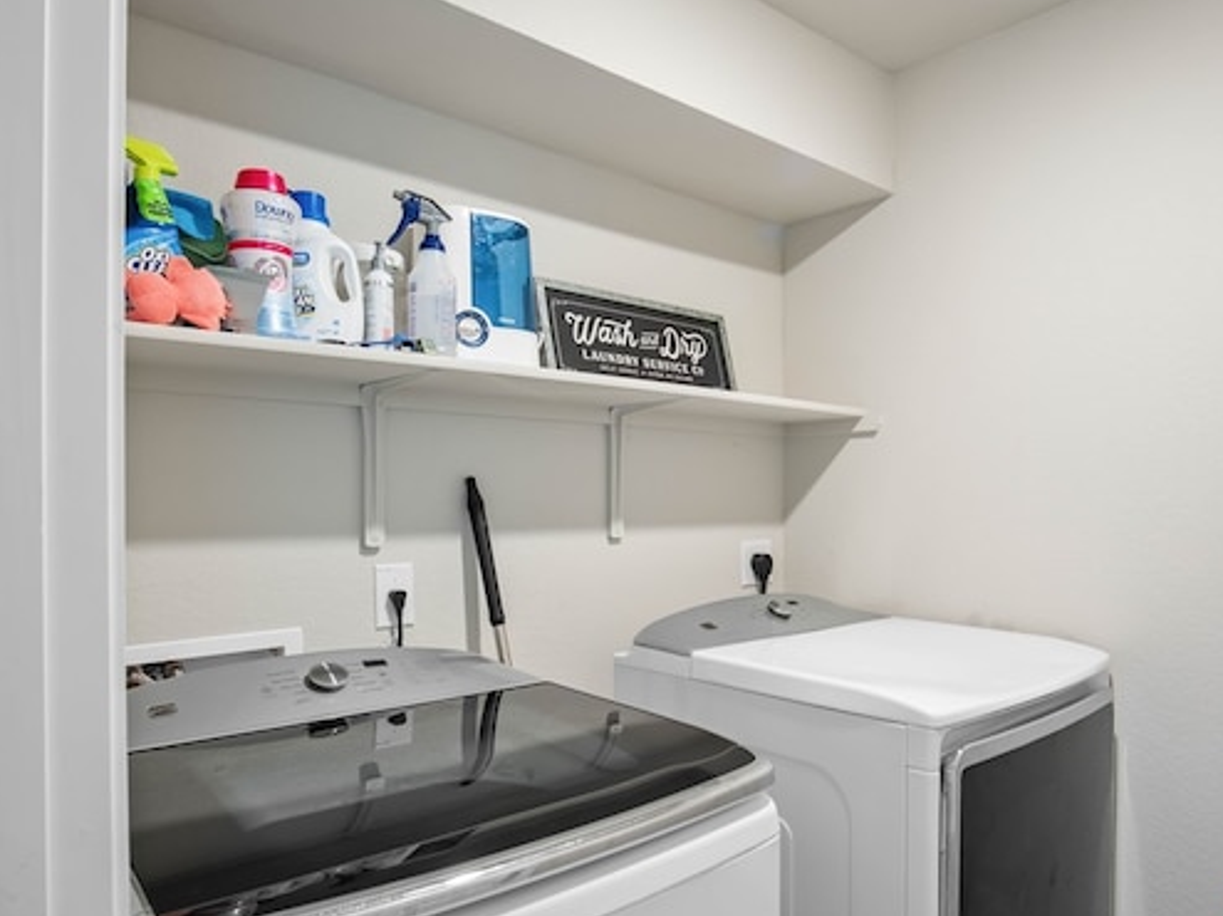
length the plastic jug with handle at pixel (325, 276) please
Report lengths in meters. I make the plastic jug with handle at pixel (325, 276) about 0.25 m.
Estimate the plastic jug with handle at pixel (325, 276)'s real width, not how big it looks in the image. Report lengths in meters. It's about 0.11 m across.
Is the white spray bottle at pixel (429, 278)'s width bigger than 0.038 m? Yep.
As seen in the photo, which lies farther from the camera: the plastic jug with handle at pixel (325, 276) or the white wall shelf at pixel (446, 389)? It's the white wall shelf.
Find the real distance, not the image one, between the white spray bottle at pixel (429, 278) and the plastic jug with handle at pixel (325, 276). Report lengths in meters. ~0.17 m
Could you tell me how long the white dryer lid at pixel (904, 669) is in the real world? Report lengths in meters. It's 0.71 m long.
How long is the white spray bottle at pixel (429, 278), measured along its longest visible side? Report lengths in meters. around 0.27 m
